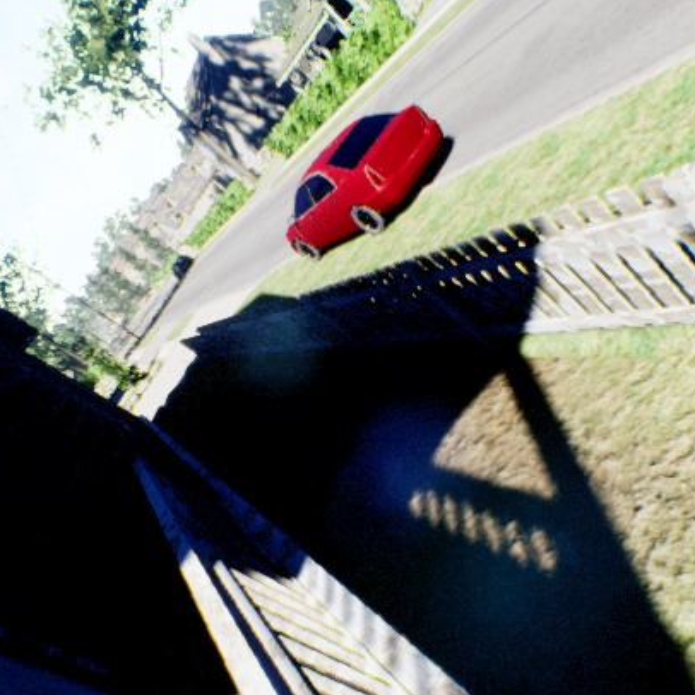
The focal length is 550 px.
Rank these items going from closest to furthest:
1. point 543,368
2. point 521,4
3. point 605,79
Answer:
point 543,368, point 605,79, point 521,4

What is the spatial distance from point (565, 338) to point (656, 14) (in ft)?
16.7

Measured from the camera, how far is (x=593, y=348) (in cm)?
433

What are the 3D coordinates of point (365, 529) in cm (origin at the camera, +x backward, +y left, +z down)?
(-527, -18, 182)

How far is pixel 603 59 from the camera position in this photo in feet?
24.9

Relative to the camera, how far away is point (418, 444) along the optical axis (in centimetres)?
546

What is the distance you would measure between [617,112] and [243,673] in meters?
6.60

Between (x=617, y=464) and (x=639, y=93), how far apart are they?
14.5 ft

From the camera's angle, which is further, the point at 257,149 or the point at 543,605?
the point at 257,149

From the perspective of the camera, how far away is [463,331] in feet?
18.2

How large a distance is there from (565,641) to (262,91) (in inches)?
2509

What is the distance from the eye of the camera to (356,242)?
11.5m

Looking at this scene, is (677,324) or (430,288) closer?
(677,324)

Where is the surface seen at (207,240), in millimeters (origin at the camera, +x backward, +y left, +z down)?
(-60392, 15133, -11287)

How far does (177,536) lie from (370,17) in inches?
1001

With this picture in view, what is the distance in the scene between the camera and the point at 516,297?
4.53m

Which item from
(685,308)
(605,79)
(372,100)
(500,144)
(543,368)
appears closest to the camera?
(685,308)

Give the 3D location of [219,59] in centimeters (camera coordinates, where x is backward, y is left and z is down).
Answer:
(-5698, 1269, -2827)

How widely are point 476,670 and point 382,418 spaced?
326cm

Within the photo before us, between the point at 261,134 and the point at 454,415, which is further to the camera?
the point at 261,134

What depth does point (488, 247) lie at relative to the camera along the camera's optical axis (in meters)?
4.15

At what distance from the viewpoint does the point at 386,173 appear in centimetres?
953

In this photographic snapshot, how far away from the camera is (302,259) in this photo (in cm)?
1484
